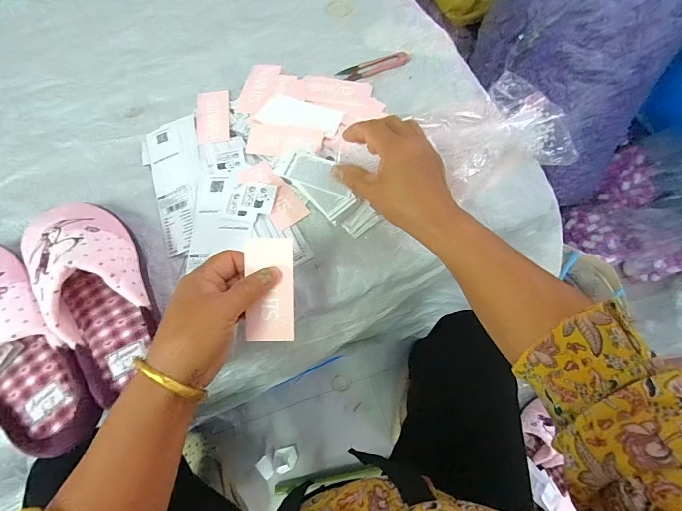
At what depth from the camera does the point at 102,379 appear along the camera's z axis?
1.100ft

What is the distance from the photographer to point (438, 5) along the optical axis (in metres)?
0.984

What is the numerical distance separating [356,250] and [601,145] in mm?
773

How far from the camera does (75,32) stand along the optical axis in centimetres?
53.9

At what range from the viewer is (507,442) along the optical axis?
0.478m

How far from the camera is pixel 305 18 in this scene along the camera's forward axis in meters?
0.562

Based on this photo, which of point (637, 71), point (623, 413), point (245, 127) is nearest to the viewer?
point (623, 413)

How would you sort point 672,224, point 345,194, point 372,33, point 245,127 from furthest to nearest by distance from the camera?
point 672,224 > point 372,33 > point 245,127 > point 345,194

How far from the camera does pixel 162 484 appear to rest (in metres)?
0.269

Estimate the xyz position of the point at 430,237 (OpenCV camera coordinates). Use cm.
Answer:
(8.0, -1.7, 32.3)

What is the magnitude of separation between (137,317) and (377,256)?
0.256 metres

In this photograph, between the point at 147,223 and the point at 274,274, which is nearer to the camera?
the point at 274,274

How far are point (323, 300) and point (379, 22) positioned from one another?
434 mm

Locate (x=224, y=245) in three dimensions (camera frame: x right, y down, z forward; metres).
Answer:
(-0.133, -0.011, 0.412)

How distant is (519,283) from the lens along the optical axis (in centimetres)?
30.3

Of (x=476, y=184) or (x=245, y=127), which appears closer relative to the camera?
(x=476, y=184)

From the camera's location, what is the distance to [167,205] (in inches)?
17.28

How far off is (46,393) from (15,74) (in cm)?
46.2

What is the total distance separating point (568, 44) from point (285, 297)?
2.642ft

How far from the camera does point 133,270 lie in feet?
1.192

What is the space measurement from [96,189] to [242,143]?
0.189 meters

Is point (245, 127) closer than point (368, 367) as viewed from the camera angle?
Yes

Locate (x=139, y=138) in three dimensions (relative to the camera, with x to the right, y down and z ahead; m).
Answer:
(-0.267, -0.155, 0.479)
